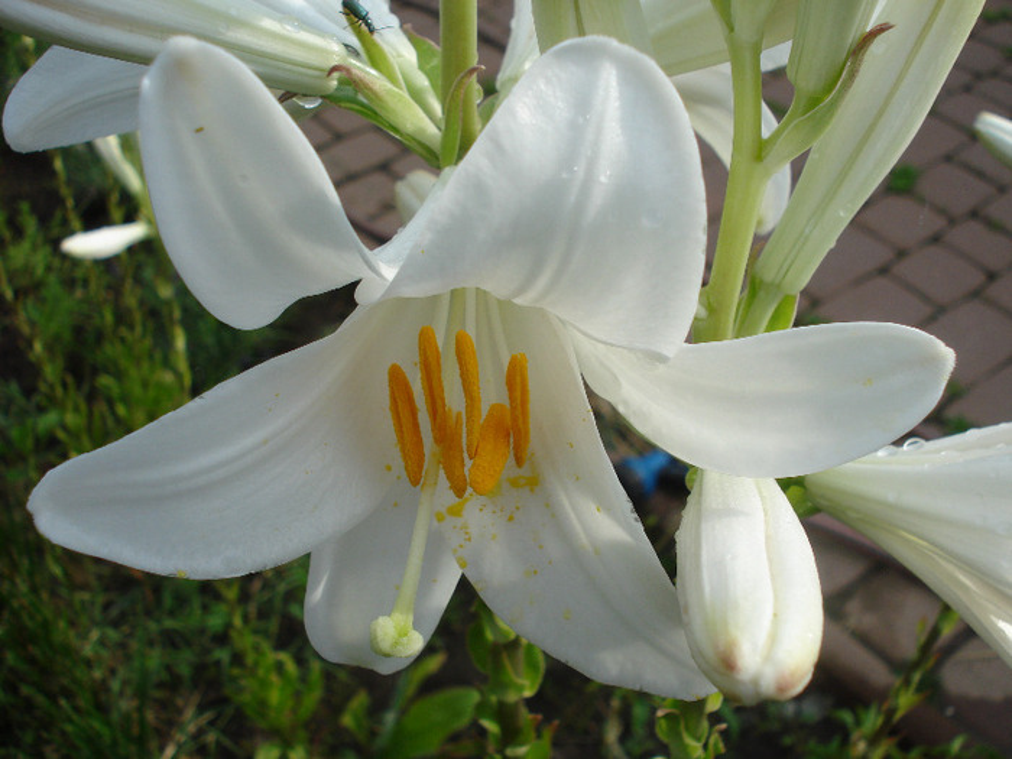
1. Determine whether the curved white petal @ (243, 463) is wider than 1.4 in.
No
